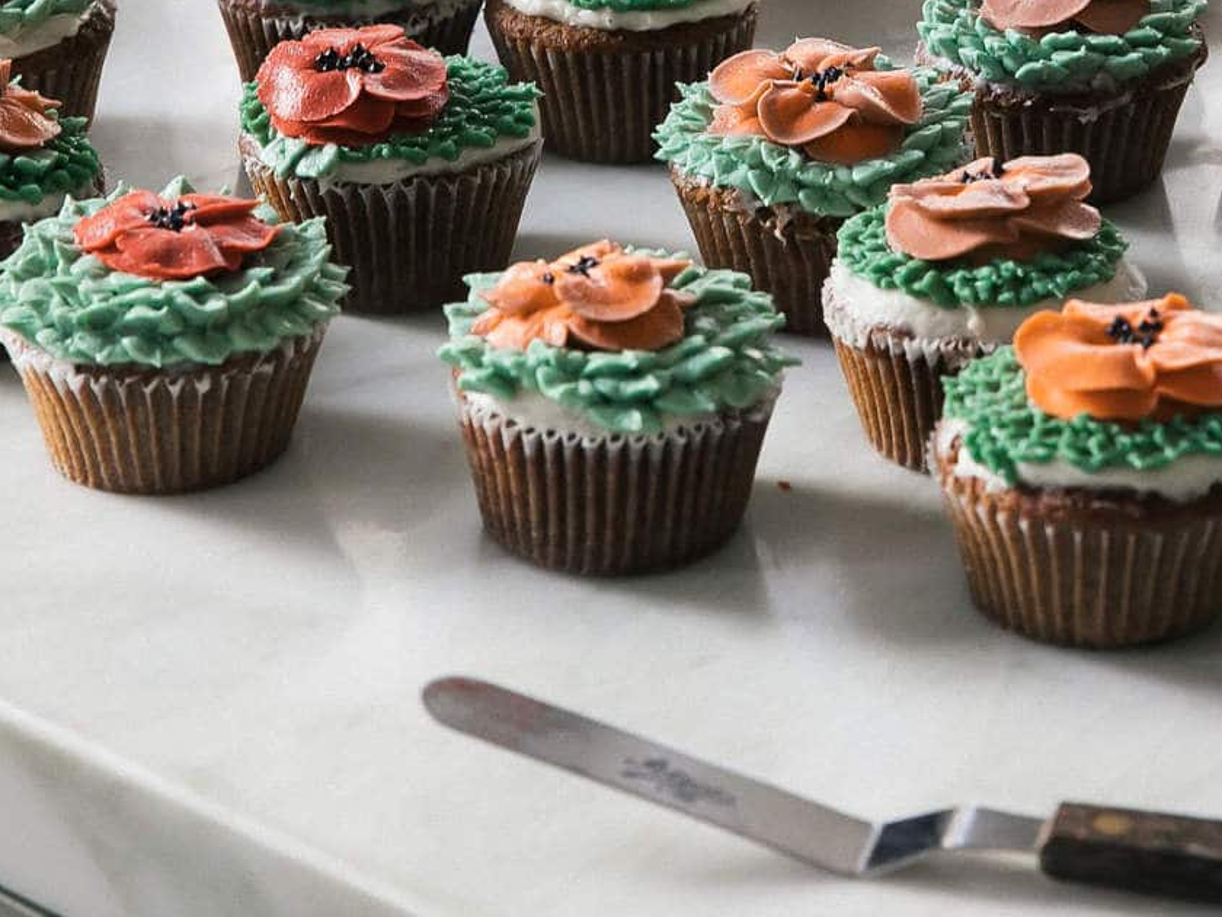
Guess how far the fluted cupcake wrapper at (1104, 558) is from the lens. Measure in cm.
96.0 cm.
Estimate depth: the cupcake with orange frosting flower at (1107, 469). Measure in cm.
96.3 cm.
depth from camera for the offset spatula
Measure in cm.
89.4 cm.
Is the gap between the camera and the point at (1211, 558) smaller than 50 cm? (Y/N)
N.
